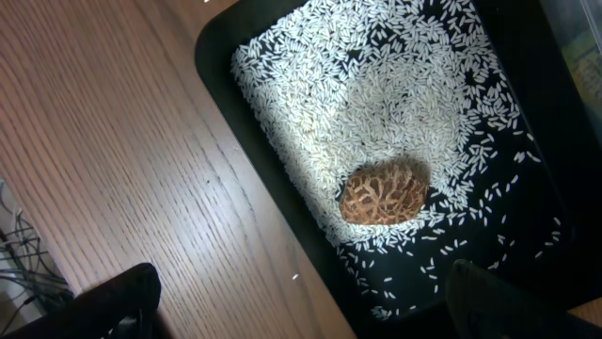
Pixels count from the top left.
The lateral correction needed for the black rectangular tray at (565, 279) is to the right.
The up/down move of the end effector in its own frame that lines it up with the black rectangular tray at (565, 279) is 97 millimeters down.
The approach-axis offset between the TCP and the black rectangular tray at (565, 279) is 94 millimeters.
